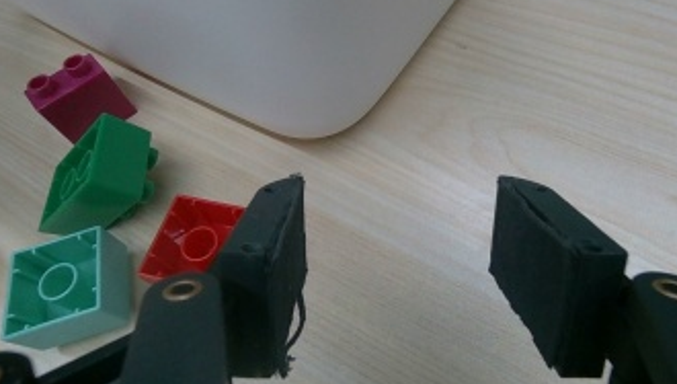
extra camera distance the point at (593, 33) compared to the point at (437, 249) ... 44 mm.
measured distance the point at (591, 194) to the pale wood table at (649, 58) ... 84 mm.
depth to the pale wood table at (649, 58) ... 198 mm.
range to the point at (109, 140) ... 170 mm.
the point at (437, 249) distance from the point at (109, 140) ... 129 mm.
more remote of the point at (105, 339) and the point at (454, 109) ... The point at (454, 109).
